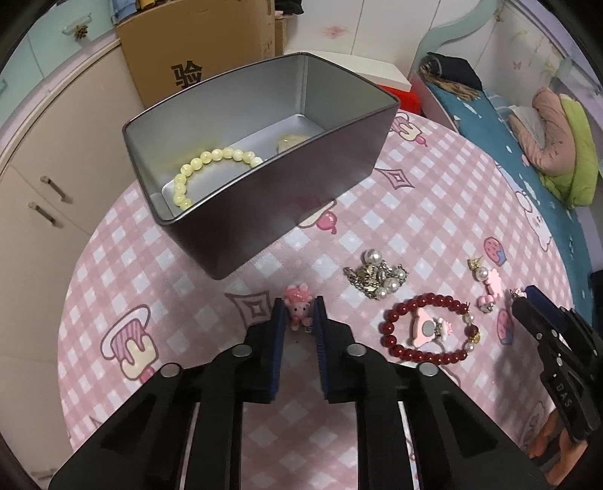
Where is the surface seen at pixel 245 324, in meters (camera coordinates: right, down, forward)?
(-0.029, 0.041, 0.124)

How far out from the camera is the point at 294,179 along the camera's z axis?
0.345ft

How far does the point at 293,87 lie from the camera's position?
0.160 meters

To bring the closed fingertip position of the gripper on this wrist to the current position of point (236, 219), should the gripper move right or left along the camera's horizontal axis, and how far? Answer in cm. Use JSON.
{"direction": "left", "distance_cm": 2.6}

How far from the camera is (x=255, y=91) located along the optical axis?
0.143 m

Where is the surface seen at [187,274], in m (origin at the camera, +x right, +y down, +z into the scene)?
(-0.068, 0.015, 0.133)

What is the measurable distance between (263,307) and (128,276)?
0.098 metres

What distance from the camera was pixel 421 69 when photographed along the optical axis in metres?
0.855

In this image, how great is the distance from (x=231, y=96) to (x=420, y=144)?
6.98 inches

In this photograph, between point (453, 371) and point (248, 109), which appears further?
point (248, 109)

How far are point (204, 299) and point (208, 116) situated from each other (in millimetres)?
124

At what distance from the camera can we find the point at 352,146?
11.4 centimetres

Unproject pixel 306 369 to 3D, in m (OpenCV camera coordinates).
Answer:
(0.005, 0.065, 0.116)

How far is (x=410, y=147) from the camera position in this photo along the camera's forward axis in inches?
7.35

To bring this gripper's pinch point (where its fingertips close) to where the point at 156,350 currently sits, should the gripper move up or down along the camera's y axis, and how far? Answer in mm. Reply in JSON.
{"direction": "down", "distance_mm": 26}

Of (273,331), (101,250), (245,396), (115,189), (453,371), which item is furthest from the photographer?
(115,189)

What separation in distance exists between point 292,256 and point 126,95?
33.26 inches

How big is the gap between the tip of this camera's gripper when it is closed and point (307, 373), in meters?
0.036

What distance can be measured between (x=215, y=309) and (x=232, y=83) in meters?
0.148

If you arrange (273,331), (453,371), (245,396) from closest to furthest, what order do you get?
(245,396)
(273,331)
(453,371)

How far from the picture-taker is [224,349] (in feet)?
0.386

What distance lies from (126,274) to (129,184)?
750 millimetres

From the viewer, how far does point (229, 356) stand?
0.072 meters

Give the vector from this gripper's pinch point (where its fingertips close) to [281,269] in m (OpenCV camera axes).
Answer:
(-0.009, -0.024, 0.007)

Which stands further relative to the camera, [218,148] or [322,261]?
[218,148]

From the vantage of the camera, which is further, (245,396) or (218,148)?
(218,148)

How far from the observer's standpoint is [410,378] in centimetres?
6.4
